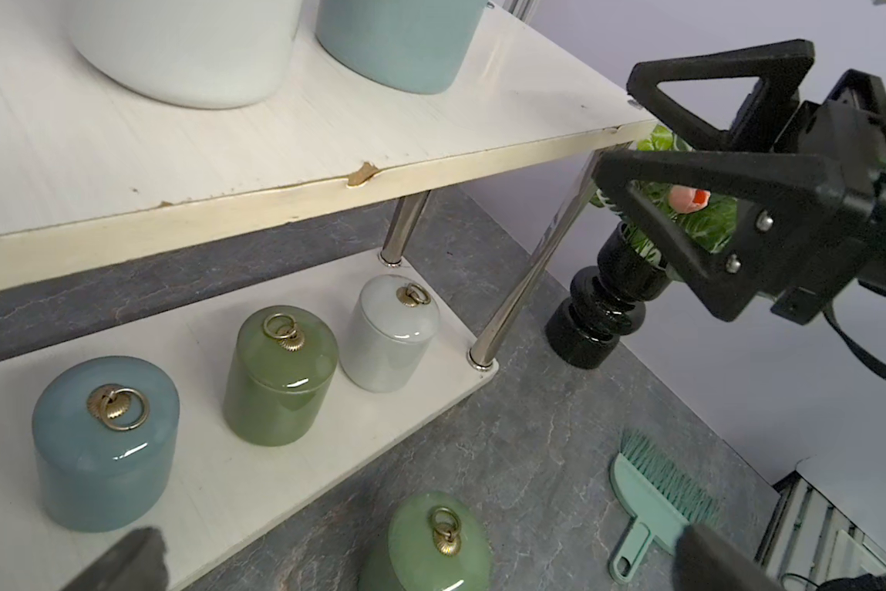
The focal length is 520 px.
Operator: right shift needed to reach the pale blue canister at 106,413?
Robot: No.
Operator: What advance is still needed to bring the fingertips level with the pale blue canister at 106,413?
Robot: About 162 mm.
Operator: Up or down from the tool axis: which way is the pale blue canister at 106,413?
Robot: Down.
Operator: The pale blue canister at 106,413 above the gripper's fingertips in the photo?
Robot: Yes.
